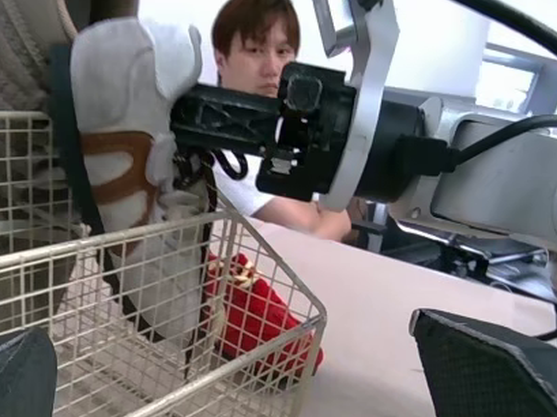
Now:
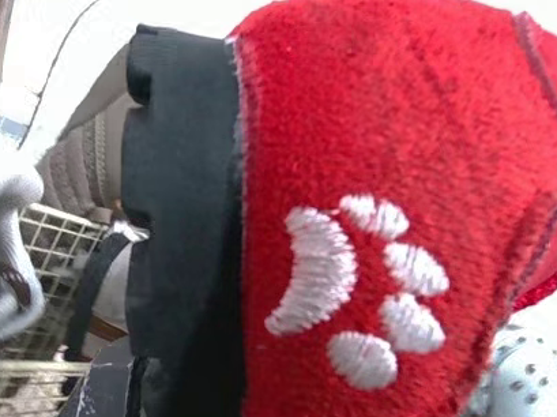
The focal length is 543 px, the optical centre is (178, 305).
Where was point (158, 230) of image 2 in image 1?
moved
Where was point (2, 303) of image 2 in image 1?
out of view
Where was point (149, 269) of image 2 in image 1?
moved
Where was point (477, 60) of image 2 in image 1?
out of view
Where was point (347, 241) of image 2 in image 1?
out of view
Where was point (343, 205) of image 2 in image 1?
out of view
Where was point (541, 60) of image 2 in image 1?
out of view
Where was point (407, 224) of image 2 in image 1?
out of view
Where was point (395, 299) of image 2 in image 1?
out of view
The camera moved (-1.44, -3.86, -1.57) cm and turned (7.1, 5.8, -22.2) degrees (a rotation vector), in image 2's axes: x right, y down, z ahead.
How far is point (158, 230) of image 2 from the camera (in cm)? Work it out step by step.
Match in image 1: it moved, so can't triangulate
Depth ≈ 5.9 cm
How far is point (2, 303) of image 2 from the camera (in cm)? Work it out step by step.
Match in image 1: out of view, so can't triangulate
Depth ≈ 16.5 cm
